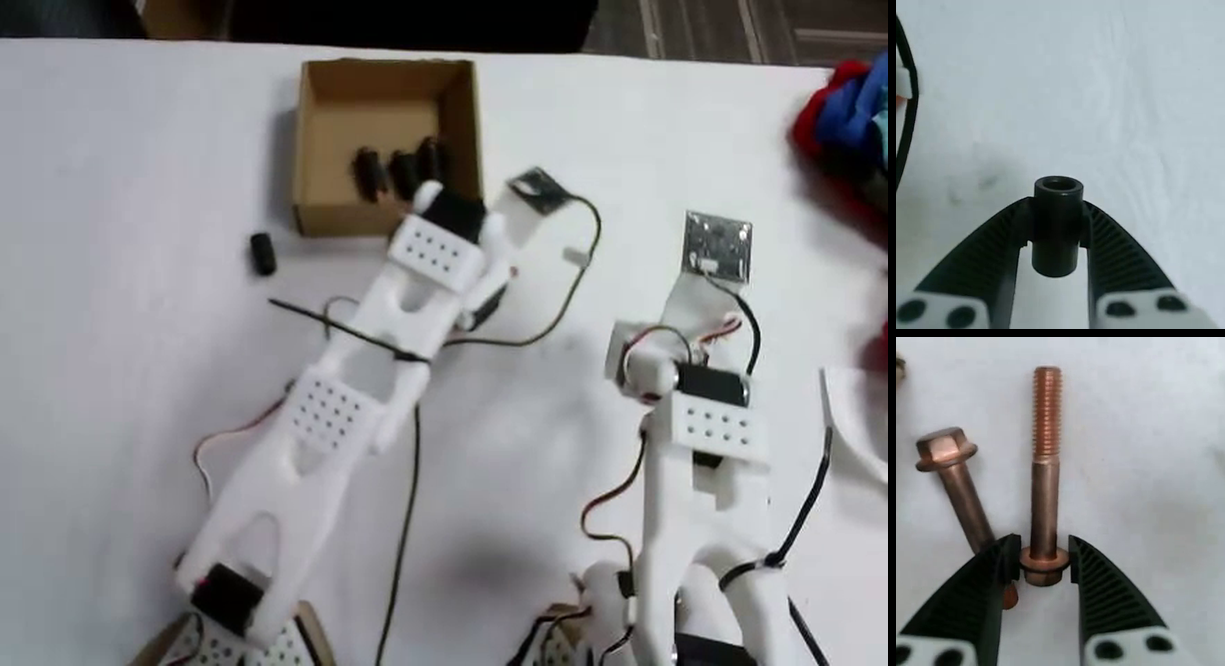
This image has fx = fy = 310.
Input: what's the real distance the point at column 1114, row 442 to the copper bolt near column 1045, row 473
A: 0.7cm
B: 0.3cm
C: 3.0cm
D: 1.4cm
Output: C
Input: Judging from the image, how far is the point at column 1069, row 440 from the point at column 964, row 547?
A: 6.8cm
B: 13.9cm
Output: A
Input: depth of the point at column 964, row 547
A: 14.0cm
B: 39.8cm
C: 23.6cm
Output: A
